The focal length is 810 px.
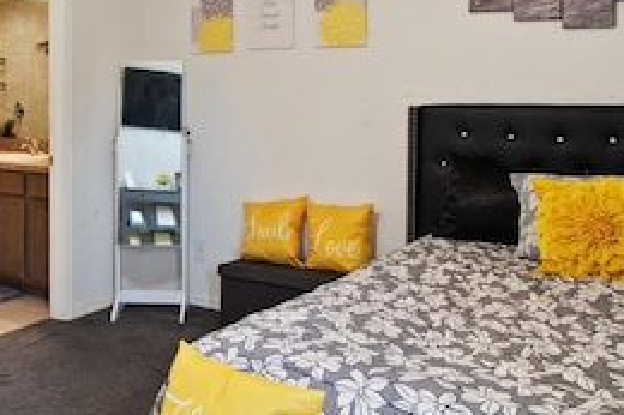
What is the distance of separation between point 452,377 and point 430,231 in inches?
87.7

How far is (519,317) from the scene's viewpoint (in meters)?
2.44

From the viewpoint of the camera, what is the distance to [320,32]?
14.7ft

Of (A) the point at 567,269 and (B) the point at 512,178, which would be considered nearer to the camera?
(A) the point at 567,269

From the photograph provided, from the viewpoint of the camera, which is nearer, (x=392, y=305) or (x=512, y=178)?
(x=392, y=305)

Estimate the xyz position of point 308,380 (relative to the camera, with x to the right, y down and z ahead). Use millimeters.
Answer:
(-14, 392, 1846)

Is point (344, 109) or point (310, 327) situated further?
point (344, 109)

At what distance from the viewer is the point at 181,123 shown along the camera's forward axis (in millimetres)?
4849

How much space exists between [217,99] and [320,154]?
2.52 ft

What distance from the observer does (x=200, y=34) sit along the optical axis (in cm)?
486

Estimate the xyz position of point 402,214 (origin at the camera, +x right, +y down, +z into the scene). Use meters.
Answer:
(0.45, 0.04, 4.32)

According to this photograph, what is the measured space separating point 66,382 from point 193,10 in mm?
2414

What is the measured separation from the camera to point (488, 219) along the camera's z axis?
3666mm

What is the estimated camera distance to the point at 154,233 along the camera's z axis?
489 centimetres

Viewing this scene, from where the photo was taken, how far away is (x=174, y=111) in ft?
15.8

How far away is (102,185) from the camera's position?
192 inches

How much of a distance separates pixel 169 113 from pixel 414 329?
2945mm

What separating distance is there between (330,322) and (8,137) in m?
4.44

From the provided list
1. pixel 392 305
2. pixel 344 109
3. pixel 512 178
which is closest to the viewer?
pixel 392 305

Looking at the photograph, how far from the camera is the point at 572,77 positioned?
386 cm

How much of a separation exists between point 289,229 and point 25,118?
8.51ft

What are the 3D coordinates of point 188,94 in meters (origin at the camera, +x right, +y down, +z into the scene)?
(-0.77, -0.70, 4.94)

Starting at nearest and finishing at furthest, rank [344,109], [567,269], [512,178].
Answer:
[567,269] → [512,178] → [344,109]
